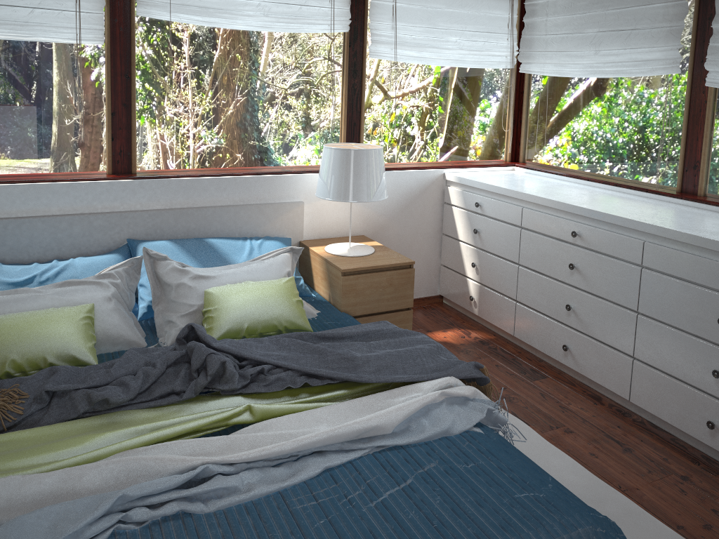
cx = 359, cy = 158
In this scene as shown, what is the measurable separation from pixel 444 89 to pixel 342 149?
1.20 metres

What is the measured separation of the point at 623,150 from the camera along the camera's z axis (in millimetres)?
3631

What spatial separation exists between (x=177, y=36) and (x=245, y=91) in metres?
0.48

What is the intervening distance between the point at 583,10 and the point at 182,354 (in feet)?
9.93

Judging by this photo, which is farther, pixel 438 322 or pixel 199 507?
pixel 438 322

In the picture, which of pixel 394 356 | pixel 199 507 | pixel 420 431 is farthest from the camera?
pixel 394 356

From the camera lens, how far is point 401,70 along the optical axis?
13.0 ft

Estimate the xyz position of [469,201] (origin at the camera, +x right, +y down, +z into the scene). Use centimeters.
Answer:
(68, 26, 380)

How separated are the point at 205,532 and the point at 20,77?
7.75 ft

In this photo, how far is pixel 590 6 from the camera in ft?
12.2

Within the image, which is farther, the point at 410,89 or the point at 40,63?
the point at 410,89

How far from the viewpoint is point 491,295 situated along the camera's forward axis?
11.9 ft

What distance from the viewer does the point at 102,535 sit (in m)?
1.48

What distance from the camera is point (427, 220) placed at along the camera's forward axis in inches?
158

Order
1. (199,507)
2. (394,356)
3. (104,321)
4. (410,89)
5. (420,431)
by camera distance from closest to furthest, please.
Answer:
(199,507)
(420,431)
(394,356)
(104,321)
(410,89)

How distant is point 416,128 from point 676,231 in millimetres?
1860

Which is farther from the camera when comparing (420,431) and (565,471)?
(565,471)

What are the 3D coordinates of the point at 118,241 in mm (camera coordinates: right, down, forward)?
(-1234, 423, 3135)

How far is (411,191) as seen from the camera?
12.9 ft

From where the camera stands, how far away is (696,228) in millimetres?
2593

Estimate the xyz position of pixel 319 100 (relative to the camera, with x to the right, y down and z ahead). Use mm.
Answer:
(-246, -351, 3729)

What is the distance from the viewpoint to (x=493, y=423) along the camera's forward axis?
212 centimetres

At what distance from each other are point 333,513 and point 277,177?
211 centimetres
